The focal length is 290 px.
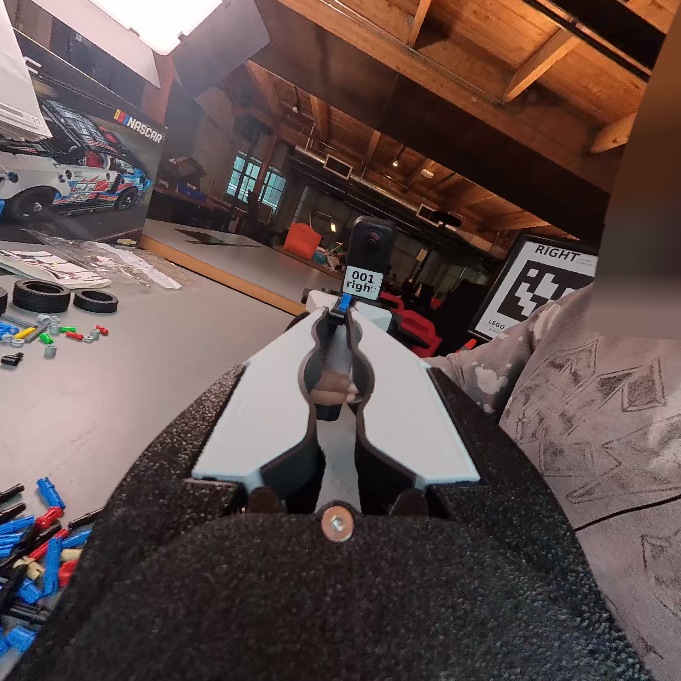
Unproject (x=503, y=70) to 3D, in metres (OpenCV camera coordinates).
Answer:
(1.804, -2.985, 3.162)

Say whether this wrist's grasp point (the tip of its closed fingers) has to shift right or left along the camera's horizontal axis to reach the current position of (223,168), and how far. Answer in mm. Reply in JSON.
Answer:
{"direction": "left", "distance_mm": 1952}

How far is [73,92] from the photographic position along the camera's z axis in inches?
16.16

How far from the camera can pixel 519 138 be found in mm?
3362

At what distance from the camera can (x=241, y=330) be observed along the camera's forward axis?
1.629 ft

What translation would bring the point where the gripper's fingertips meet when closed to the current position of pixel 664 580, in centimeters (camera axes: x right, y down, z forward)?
(17.6, 14.5, 0.3)

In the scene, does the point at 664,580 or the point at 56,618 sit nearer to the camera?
the point at 56,618

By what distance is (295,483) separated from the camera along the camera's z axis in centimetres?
7.2

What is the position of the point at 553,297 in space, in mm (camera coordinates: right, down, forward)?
(519, -106, 697)

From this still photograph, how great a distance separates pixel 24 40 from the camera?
1.143ft

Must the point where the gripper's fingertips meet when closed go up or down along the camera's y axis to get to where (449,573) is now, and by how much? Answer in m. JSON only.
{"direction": "down", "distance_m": 0.052}

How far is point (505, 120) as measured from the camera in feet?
10.859

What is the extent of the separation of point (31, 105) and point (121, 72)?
0.257 meters

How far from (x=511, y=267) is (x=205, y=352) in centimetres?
77.2

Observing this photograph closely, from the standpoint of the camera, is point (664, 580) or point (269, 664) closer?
point (269, 664)

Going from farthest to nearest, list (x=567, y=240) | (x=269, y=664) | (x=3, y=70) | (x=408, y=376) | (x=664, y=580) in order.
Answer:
(x=567, y=240) > (x=3, y=70) > (x=664, y=580) > (x=408, y=376) > (x=269, y=664)

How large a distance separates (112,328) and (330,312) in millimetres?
322

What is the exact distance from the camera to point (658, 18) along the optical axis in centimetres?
211.9

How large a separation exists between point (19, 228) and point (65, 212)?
0.220 feet

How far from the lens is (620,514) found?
0.185 metres

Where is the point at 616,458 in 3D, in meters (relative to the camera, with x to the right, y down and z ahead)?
(0.196, 0.083, 0.203)

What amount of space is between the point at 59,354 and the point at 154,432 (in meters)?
0.129

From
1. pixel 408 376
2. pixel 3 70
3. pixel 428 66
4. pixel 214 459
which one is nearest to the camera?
pixel 214 459

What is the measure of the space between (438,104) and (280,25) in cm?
212.2

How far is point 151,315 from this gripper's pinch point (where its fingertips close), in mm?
369

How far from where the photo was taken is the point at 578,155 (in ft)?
11.101

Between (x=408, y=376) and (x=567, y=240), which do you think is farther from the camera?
(x=567, y=240)
